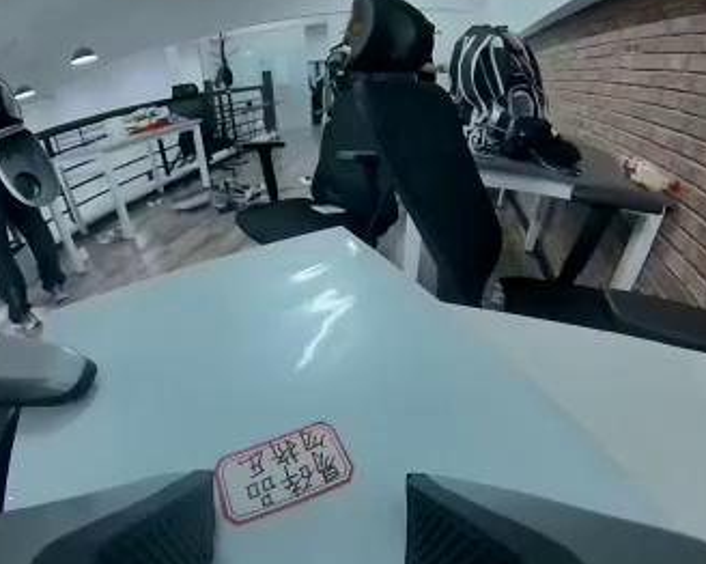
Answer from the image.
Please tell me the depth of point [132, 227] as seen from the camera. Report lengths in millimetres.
2505 mm, roughly.
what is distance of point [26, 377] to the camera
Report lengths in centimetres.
Somewhere near 10.2 cm.
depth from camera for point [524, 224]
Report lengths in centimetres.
Depth: 237.3 cm.
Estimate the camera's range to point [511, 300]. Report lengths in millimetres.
Roughly 838 mm from the viewpoint.
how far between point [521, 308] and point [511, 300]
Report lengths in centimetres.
Roughly 4.0 cm in a straight line.
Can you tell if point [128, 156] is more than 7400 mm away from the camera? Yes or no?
No.
